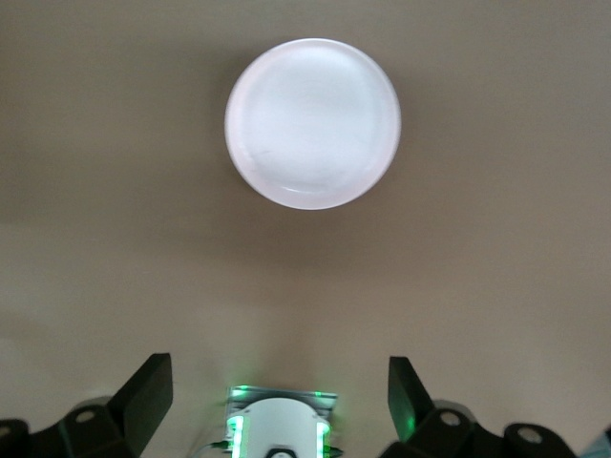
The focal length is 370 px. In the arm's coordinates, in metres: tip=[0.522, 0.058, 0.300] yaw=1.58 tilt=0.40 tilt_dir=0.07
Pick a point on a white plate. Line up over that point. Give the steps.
White plate: pixel (312, 116)
Going straight down, the gripper lands at: (288, 153)
Error right in the image ≈ 0.027 m
Error up in the image ≈ 0.042 m
Image right, in the arm's axes = (cos(yaw), sin(yaw)) = (cos(1.58), sin(1.58)) = (-0.009, 1.000)
Image up, in the arm's axes = (-sin(yaw), cos(yaw)) = (-1.000, -0.009)
Move = error right × image right + error up × image up = 0.027 × (-0.009, 1.000) + 0.042 × (-1.000, -0.009) = (-0.042, 0.027) m
Target = tip + move = (0.522, 0.058) + (-0.042, 0.027) = (0.480, 0.085) m
Length of the move = √((-0.042)² + 0.027²) = 0.050 m
Lined up before the move (within 0.02 m)? 0.050 ≥ 0.02, so no
